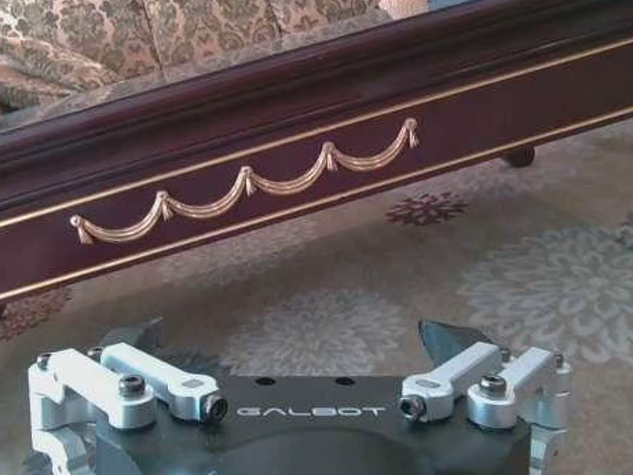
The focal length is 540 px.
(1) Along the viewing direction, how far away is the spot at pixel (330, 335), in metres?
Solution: About 0.994m
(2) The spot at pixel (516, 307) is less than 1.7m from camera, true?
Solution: Yes
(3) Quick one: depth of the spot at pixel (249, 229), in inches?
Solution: About 27.7in
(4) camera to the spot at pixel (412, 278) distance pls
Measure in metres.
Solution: About 1.115m
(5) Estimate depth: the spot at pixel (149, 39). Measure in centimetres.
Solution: About 222.7cm
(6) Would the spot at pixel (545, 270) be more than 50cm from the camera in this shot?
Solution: Yes
